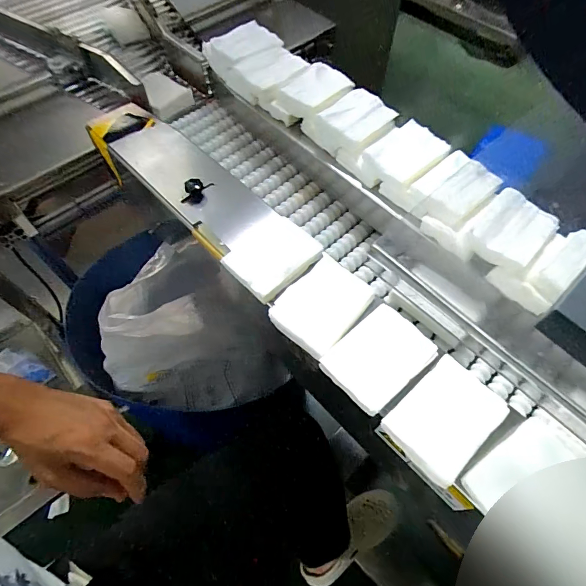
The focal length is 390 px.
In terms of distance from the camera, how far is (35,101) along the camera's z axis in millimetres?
722

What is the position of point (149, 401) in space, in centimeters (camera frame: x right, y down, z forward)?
(-32.2, 24.4, 86.9)

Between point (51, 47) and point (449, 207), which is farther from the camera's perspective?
point (51, 47)

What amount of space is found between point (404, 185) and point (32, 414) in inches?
18.58

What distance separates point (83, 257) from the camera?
1104 mm

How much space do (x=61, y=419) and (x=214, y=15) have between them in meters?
0.927

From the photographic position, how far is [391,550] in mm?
905

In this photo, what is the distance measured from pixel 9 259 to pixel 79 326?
26.6cm

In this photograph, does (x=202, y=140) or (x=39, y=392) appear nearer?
(x=39, y=392)

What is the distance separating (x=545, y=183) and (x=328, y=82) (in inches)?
20.03

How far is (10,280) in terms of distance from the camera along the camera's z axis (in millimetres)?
1017

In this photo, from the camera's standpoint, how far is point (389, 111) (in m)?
0.549

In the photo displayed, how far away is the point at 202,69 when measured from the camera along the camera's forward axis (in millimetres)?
684

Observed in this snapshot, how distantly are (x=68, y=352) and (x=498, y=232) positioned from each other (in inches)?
46.12

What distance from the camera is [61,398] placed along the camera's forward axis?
398 mm

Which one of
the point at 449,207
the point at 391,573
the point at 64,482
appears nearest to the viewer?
the point at 64,482

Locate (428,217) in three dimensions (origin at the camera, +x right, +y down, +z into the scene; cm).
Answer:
(16.4, -9.1, 47.0)

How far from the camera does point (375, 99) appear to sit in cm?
55.1

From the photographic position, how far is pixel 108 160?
1.922 ft

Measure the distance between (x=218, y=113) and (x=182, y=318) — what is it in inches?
14.69

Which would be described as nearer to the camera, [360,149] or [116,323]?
[360,149]

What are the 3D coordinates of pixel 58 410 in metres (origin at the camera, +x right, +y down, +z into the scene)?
(-0.232, 0.116, 0.383)

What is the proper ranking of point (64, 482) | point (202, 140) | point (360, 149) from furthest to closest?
1. point (202, 140)
2. point (360, 149)
3. point (64, 482)
